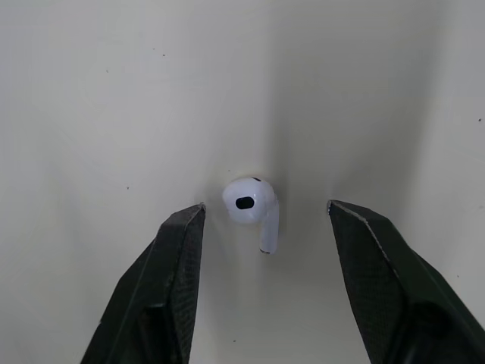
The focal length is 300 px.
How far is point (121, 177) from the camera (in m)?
0.102
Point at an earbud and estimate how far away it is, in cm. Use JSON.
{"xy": [250, 199], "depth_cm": 9.6}
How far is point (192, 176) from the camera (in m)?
0.100
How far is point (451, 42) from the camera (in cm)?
8.4
